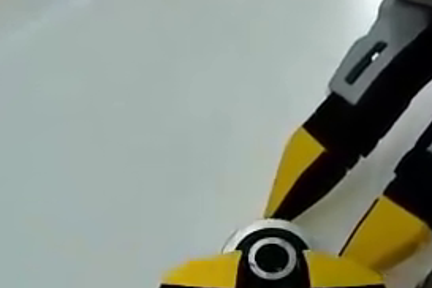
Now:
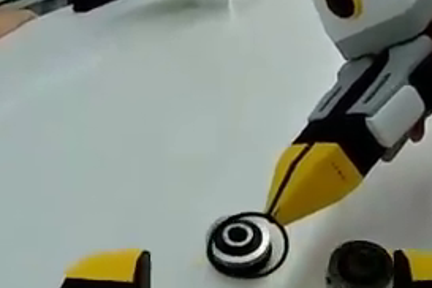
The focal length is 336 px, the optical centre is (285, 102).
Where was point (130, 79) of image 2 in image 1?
[118, 21]
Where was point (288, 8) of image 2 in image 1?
out of view
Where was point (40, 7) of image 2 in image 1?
out of view
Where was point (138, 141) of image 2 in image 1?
[124, 102]
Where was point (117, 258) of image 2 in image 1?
on the gripper
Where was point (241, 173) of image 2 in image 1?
[269, 147]
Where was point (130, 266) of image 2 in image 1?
on the gripper
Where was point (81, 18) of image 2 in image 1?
out of view
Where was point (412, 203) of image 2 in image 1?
out of view
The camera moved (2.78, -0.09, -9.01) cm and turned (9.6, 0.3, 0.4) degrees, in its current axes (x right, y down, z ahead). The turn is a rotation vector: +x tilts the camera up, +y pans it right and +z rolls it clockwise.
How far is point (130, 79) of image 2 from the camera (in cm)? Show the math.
Same point in image 1: (118, 21)
Lens distortion: too large to triangulate
Depth ≈ 44.7 cm
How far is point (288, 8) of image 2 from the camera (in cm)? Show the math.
Same point in image 1: out of view, so can't triangulate
Depth ≈ 80.0 cm
